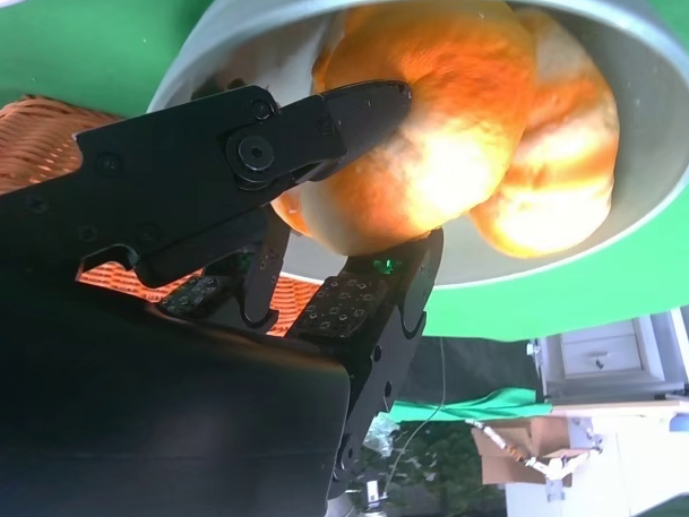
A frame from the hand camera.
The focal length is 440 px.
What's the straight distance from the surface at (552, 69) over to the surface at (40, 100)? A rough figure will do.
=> 26 cm
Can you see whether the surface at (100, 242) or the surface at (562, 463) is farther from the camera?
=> the surface at (562, 463)
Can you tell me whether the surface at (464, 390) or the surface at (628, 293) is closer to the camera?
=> the surface at (628, 293)
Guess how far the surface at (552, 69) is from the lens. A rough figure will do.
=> 13 cm
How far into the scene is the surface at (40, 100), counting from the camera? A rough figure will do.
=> 24 cm
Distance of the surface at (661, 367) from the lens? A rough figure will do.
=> 187 cm
